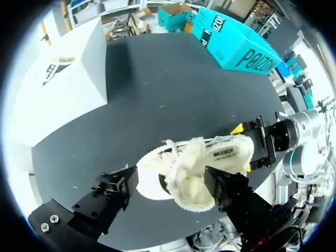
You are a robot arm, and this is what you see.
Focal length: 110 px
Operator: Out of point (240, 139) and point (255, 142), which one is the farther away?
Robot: Ranking point (240, 139) and point (255, 142) by depth, the farther comes out as point (255, 142).
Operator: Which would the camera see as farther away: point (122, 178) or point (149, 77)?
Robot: Comparing how far point (122, 178) and point (149, 77) are from the camera, the farther is point (149, 77).
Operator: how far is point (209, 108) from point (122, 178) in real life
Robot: distance from point (122, 178) to point (209, 108) is roughly 25.5 cm
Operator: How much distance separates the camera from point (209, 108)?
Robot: Looking through the camera, point (209, 108) is about 26.8 cm away.
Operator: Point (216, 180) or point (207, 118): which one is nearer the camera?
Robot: The nearer to the camera, of point (216, 180) and point (207, 118), is point (216, 180).
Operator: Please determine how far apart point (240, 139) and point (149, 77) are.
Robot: The straight-line distance between point (240, 139) and point (149, 77) is 26.0 cm.
